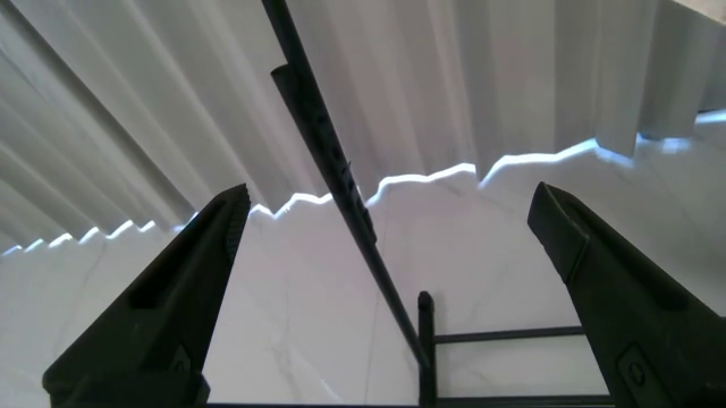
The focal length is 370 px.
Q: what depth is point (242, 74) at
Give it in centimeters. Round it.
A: Approx. 114 cm.
